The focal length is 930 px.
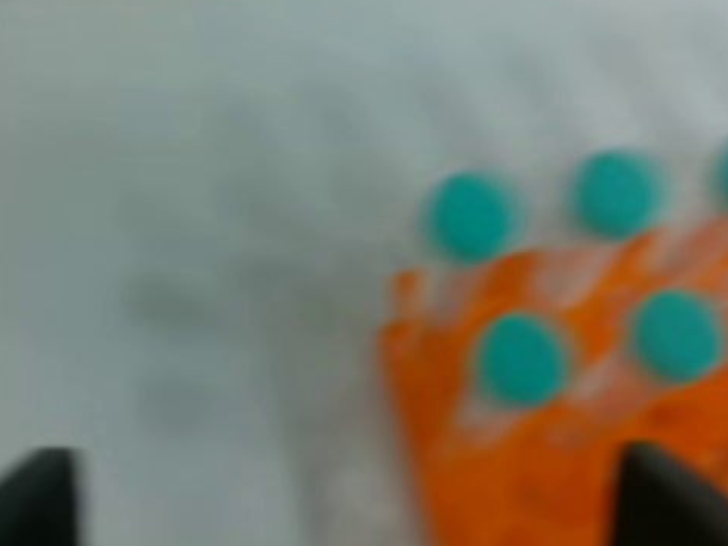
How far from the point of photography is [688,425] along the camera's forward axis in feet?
0.891

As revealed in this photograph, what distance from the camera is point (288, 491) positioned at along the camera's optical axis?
0.282 m

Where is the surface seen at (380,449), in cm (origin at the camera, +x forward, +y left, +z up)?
(29.2, -0.5, -5.5)

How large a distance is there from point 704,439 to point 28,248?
217 millimetres

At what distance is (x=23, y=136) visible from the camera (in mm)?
324

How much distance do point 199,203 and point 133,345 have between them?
0.058 meters

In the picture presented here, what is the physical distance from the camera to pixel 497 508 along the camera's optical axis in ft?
0.884

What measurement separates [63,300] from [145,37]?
11.4 centimetres

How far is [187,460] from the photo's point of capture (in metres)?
0.282

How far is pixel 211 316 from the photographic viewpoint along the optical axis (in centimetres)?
30.3

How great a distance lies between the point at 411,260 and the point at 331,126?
0.214ft

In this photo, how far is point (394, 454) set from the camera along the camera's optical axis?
292 mm

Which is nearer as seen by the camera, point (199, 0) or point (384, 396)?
point (384, 396)

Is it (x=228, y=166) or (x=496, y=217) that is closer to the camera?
(x=496, y=217)

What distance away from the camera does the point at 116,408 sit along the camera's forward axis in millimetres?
286

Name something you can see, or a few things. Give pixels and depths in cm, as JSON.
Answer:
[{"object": "caps", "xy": [520, 356], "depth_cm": 20.0}]

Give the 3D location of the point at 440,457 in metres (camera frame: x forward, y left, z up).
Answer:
(0.285, -0.023, -0.056)

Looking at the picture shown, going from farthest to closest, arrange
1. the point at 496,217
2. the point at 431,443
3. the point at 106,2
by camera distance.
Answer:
1. the point at 106,2
2. the point at 431,443
3. the point at 496,217
